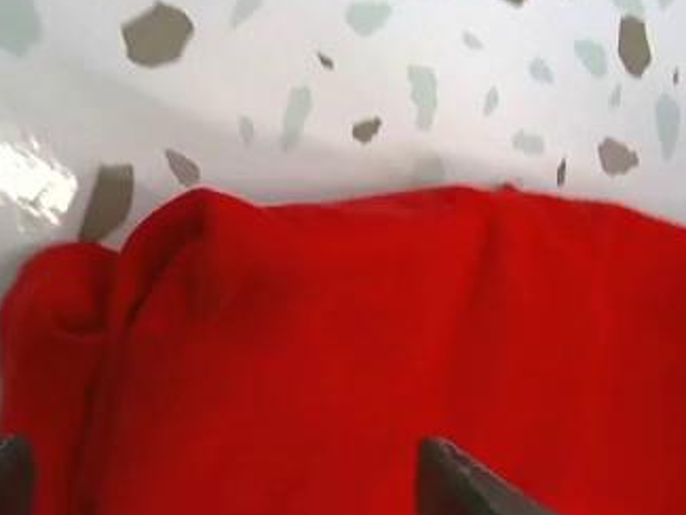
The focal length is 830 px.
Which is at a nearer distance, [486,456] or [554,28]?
[486,456]

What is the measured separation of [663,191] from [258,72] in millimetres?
171

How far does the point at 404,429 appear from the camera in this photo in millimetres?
239

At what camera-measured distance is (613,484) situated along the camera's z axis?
0.290m

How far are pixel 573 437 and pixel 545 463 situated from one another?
0.013 metres

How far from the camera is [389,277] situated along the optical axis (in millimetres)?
220

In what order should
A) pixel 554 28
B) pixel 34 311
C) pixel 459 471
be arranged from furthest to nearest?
pixel 554 28 → pixel 34 311 → pixel 459 471

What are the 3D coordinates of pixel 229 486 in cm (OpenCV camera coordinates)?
(-3.0, 6.1, 21.2)

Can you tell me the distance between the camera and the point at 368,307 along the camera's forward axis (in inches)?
8.66

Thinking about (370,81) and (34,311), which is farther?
(370,81)

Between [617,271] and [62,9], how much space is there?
0.598 feet

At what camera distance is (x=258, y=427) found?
0.214 metres

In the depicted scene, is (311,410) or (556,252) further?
(556,252)

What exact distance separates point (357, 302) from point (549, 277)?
0.069 metres

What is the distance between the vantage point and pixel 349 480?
23.1cm

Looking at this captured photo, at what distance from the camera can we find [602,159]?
0.974 feet

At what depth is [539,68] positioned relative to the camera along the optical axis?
276 mm

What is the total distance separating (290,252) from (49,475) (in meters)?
0.080

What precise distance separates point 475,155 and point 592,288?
0.181 feet

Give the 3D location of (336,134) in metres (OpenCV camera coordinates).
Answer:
(-0.002, -0.035, 0.237)

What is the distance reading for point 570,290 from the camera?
26.0cm

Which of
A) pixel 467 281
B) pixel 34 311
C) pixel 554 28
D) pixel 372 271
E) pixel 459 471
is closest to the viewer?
pixel 459 471

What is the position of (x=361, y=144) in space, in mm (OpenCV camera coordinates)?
(5, -32, 242)
